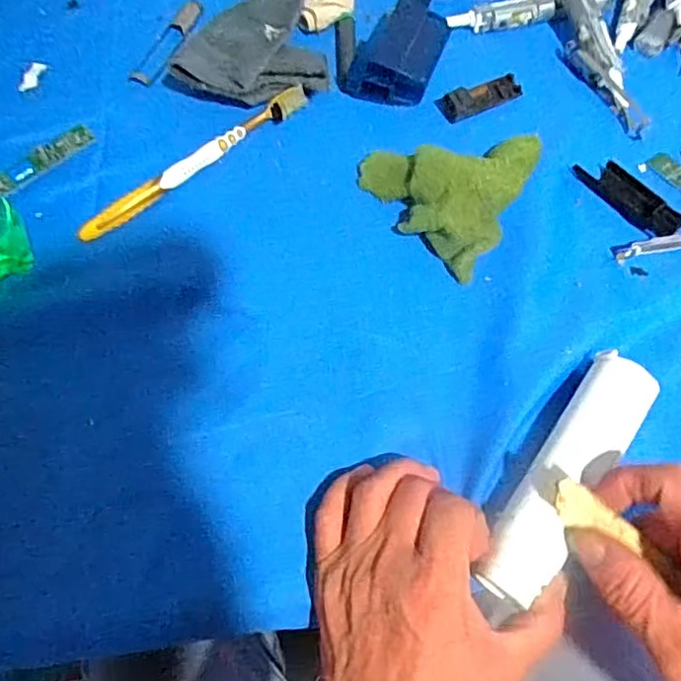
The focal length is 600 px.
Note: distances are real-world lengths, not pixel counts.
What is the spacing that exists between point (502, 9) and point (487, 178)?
185 millimetres

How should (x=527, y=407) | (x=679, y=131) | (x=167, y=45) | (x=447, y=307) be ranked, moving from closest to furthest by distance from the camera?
(x=527, y=407) < (x=447, y=307) < (x=679, y=131) < (x=167, y=45)

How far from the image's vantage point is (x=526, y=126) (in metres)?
0.420

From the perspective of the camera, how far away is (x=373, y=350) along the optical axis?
359 millimetres

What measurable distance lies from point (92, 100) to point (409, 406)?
32.2 cm

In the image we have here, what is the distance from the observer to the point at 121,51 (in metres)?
0.457

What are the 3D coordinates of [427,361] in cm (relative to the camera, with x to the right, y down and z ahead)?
(5.2, 1.3, 35.2)

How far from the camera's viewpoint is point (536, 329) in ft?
1.131

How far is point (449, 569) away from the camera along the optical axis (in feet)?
0.843

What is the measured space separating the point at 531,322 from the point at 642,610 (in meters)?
0.159

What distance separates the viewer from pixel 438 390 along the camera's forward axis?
34.3 cm

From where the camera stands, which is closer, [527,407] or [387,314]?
[527,407]

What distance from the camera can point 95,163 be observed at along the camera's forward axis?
1.359 ft

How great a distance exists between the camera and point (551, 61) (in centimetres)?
44.4

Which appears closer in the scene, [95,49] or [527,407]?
[527,407]

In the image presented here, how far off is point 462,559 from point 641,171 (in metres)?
0.295

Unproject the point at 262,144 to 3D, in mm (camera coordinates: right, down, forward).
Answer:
(-55, -137, 418)

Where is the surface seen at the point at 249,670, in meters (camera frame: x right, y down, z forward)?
(-0.066, 0.238, 0.429)

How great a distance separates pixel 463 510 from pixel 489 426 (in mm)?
69

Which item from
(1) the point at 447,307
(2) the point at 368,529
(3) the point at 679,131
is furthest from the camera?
(3) the point at 679,131

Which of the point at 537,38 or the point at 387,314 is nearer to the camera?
the point at 387,314

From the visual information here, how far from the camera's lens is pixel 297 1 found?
442 mm

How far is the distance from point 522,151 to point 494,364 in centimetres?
14.6
